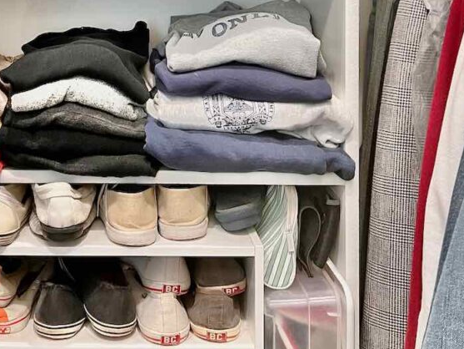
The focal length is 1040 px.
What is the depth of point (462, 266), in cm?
121.0
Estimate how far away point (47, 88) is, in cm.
162.7
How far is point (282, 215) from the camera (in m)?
1.695
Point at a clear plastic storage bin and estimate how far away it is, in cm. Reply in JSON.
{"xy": [306, 342], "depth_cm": 167.4}
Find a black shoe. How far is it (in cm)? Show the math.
Pixel: (103, 295)
Edges: (82, 258), (127, 336)
Size in pixels = sqrt((127 - 82)^2 + (336 - 258)^2) = 90 px
Actual size ≈ 14.7 cm
Distance = focal length * actual size / size in pixels = 1040 * 14.7 / 90 = 169.9 cm
